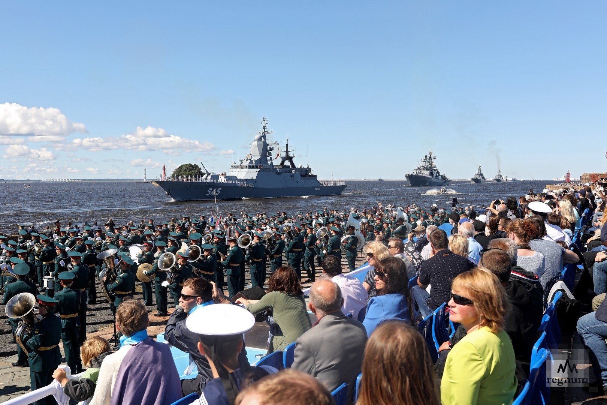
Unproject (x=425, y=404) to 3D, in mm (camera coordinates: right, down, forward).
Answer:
(515, 850, 1881)

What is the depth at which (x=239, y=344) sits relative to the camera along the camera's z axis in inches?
101

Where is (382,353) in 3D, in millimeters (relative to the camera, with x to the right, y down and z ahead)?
(327, 628, 1850)

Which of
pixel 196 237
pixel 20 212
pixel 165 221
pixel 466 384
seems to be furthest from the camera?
pixel 20 212

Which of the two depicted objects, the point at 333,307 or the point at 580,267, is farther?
the point at 580,267

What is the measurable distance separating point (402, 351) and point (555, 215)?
21.4 feet

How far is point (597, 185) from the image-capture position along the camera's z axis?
23.8m

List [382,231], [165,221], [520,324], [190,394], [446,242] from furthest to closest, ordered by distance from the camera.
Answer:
[165,221], [382,231], [446,242], [520,324], [190,394]

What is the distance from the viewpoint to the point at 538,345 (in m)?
3.29

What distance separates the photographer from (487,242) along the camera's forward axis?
6668mm

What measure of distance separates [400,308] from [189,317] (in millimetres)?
1910

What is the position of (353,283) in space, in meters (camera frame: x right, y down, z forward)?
(0.54, 0.87, 4.79)

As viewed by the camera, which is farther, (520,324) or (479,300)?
(520,324)

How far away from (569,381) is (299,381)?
12.6 feet

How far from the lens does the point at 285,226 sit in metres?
14.6

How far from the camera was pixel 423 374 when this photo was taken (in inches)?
74.1

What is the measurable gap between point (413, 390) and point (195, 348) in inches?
73.8

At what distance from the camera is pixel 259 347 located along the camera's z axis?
527 cm

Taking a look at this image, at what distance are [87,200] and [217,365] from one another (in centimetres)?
8353

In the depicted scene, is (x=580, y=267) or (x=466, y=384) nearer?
(x=466, y=384)

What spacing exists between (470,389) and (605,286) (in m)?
3.87

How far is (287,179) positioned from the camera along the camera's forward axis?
64250 mm

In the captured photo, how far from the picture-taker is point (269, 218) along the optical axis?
20.9 m
